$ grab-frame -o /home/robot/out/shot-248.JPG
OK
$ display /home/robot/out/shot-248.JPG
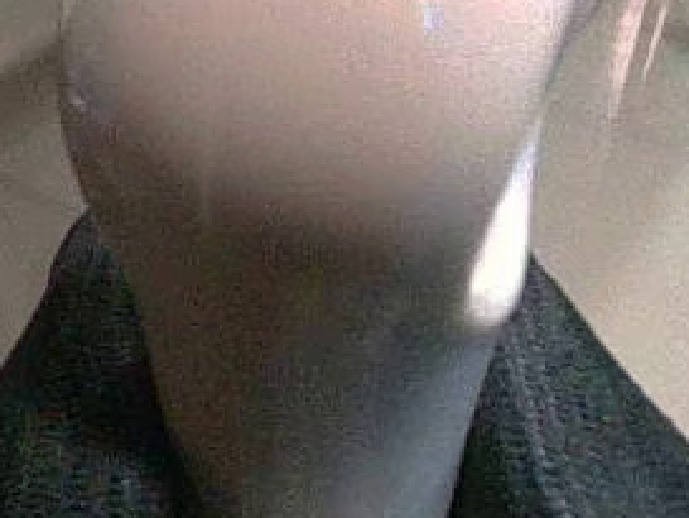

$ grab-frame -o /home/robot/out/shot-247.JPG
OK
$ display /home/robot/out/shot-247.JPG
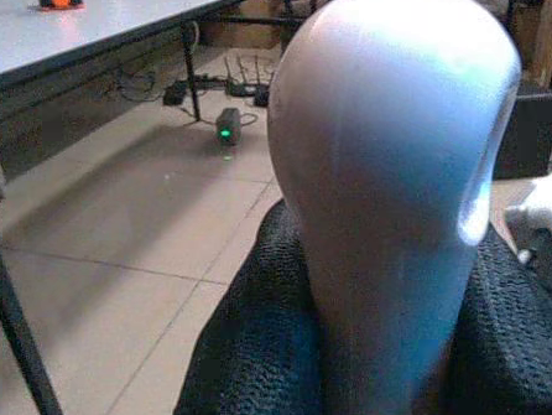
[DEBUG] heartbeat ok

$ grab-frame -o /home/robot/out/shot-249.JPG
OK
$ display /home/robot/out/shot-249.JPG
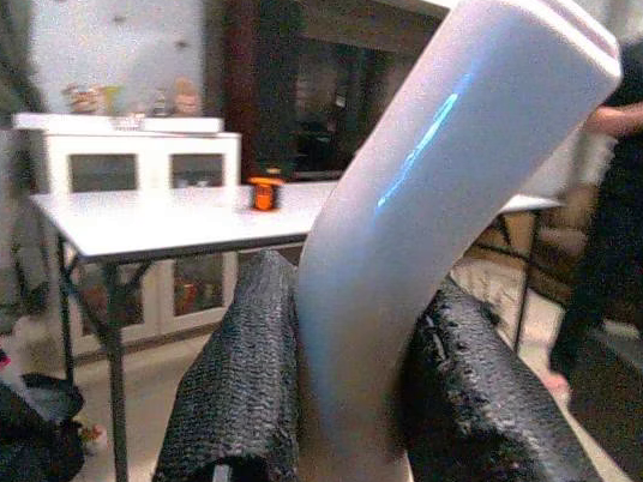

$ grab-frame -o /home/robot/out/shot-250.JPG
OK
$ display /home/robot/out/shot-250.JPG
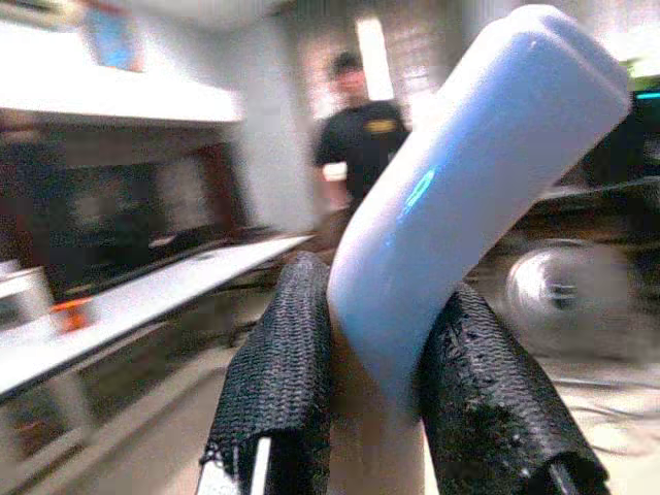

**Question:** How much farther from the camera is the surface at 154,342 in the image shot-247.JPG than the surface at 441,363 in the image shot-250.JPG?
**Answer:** 102.2 cm

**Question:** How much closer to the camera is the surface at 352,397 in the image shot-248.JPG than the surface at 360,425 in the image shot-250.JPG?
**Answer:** 2.1 cm

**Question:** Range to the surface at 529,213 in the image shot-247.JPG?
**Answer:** around 19.8 cm

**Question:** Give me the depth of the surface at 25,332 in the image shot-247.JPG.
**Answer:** around 76.5 cm

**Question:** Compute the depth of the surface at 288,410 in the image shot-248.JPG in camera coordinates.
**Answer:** around 5.8 cm

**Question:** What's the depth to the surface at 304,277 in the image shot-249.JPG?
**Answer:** around 7.7 cm

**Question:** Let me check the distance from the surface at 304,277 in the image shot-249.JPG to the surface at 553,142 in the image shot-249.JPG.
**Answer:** around 4.1 cm

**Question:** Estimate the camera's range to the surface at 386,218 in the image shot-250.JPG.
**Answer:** around 7.0 cm

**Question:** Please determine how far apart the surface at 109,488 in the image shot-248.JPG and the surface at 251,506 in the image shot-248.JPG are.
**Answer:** around 0.9 cm

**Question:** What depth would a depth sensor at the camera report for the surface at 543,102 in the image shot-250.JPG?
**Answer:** around 6.4 cm

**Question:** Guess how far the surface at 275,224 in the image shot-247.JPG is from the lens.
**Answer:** around 7.3 cm

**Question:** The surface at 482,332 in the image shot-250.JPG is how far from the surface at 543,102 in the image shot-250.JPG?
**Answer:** around 3.7 cm

